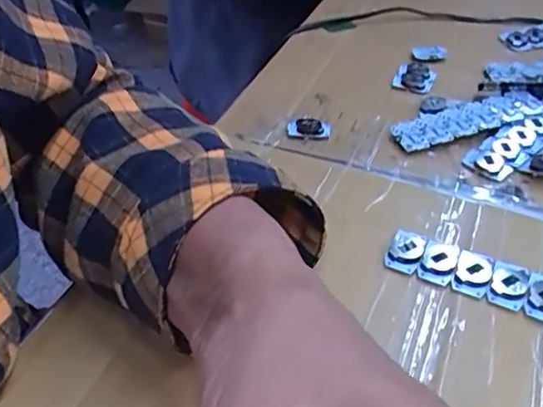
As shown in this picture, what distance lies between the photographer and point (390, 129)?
0.381 metres

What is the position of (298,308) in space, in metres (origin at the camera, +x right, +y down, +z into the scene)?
(0.007, 0.028, 0.148)

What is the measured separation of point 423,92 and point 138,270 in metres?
0.292

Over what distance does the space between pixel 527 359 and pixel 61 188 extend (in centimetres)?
23.9

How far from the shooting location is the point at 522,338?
262 mm

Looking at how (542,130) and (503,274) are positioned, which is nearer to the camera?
(503,274)

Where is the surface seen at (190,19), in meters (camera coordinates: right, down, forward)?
(-0.123, -0.282, 0.850)

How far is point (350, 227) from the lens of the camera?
331 mm

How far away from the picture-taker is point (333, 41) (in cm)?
47.6

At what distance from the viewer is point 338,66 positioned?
17.91 inches

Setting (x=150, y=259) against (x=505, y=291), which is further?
(x=505, y=291)

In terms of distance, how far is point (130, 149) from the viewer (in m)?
0.263

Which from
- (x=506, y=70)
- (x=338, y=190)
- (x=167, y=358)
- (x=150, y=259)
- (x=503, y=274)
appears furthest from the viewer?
(x=506, y=70)

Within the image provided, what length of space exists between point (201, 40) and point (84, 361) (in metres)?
0.666

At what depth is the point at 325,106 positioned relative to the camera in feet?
1.340

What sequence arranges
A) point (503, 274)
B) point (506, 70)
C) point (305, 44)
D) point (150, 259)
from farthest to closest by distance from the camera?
point (305, 44) → point (506, 70) → point (503, 274) → point (150, 259)

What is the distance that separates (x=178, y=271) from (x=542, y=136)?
10.86 inches

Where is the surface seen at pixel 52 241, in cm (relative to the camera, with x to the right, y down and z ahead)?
(-11.2, 1.9, 28.5)

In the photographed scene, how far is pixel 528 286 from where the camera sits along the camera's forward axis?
0.277 m

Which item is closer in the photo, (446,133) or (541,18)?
(446,133)

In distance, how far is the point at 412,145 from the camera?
36.8 centimetres

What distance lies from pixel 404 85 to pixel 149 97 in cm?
21.9

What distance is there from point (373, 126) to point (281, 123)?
2.62 inches
